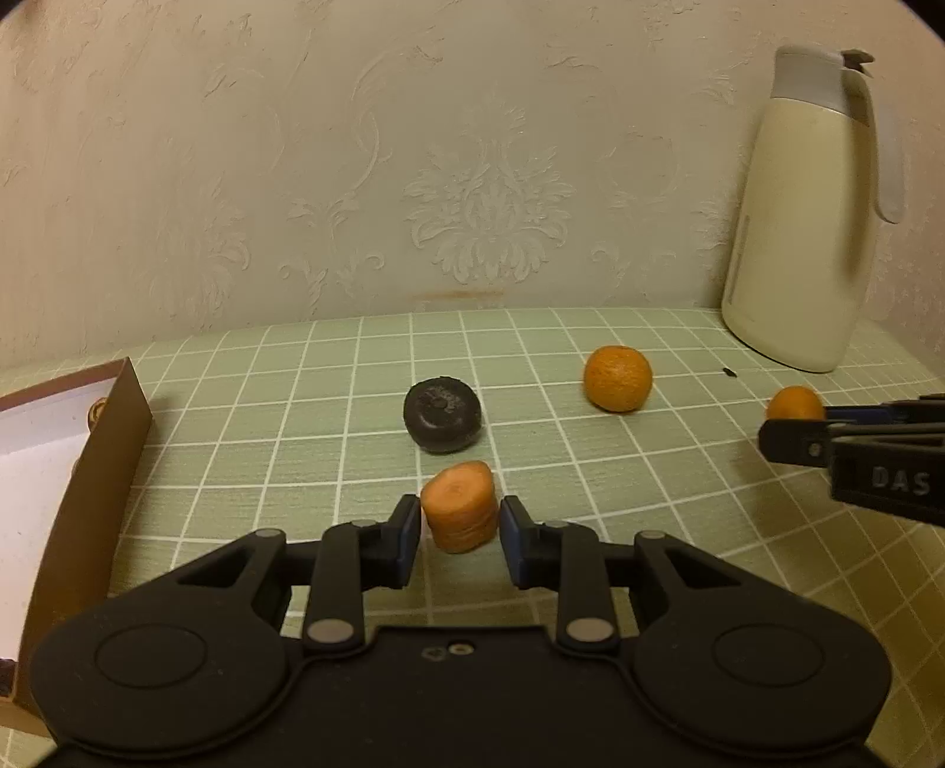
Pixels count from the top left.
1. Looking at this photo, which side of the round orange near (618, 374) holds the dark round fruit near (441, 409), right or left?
left
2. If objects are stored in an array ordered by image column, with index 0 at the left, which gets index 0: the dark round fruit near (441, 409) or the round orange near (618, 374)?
the dark round fruit
